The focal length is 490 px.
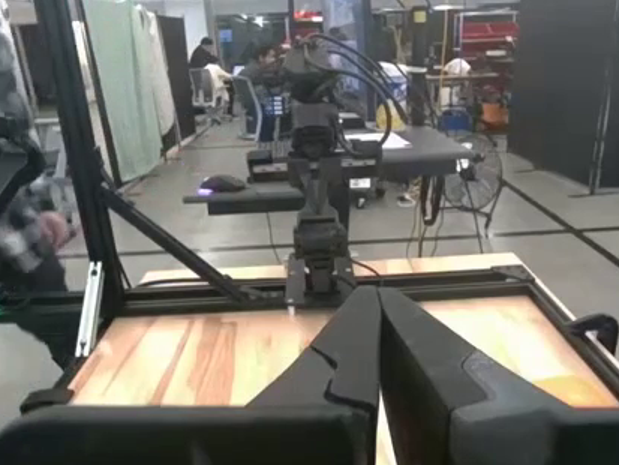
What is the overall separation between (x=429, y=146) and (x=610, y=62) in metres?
3.082

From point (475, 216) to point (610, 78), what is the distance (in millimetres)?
1552

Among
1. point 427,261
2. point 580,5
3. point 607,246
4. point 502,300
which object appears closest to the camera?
point 502,300

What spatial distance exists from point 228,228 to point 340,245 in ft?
9.388

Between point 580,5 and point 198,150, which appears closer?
point 580,5

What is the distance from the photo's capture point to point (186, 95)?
529.2 centimetres

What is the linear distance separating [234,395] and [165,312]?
0.266m

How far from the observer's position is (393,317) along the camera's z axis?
0.089m

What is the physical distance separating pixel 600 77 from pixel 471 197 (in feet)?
4.454

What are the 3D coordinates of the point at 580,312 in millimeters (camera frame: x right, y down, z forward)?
(1328, 392, 2335)

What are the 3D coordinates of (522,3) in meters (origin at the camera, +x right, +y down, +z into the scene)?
(2.031, -2.180, 4.508)

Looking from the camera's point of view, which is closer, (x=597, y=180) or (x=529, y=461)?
(x=529, y=461)

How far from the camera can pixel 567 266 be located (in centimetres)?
277.7

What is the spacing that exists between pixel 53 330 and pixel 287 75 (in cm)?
59.4

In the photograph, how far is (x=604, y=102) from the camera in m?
3.659

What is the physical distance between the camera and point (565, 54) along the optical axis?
13.131ft

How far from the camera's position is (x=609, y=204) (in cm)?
362.8

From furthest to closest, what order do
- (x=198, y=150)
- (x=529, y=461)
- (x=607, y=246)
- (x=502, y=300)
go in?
(x=198, y=150)
(x=607, y=246)
(x=502, y=300)
(x=529, y=461)

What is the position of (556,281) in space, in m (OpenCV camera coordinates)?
(1.365, 0.268, 2.637)

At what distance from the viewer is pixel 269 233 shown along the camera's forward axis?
3.448 m

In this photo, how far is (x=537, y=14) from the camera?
4.324m

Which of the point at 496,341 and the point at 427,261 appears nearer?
the point at 496,341

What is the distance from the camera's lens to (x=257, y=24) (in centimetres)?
505.6
